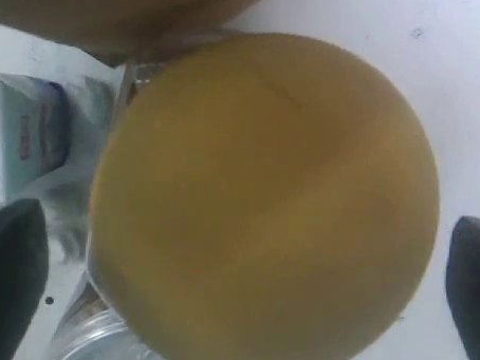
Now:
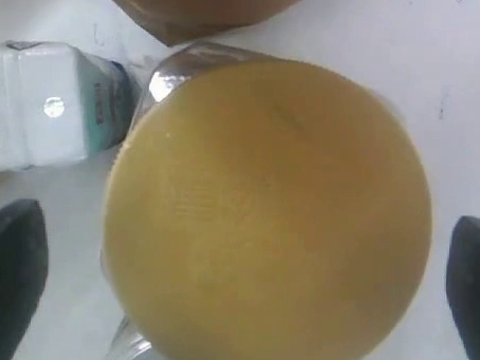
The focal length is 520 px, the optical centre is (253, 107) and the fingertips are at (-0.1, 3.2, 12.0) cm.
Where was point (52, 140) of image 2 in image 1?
out of view
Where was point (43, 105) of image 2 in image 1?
out of view
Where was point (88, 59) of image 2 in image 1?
[15, 89]
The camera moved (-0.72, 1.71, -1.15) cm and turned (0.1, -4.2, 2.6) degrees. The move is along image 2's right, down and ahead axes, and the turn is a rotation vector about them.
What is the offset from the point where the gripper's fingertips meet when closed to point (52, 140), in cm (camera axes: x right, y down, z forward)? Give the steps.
In image 1: out of view, so can't triangulate
Estimated depth: about 19.4 cm
Right of the camera = (x - centre x) * depth / focal length = (52 - 253) * 19.4 / 520 = -7.5 cm
Down from the camera = (y - centre y) * depth / focal length = (140 - 107) * 19.4 / 520 = 1.2 cm
Offset = (right, down, depth) - fingertips = (-7.5, 1.2, 19.4) - (-0.1, 3.2, 12.0) = (-7.4, -2.0, 7.4) cm
Between the fingers? no
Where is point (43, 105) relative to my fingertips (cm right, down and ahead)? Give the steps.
In image 1: out of view, so can't triangulate
Estimated depth: about 19.4 cm
Right of the camera = (x - centre x) * depth / focal length = (43 - 253) * 19.4 / 520 = -7.8 cm
Down from the camera = (y - centre y) * depth / focal length = (105 - 107) * 19.4 / 520 = -0.1 cm
Offset = (right, down, depth) - fingertips = (-7.8, -0.1, 19.4) - (-0.1, 3.2, 12.0) = (-7.7, -3.3, 7.4) cm
Between the fingers? no
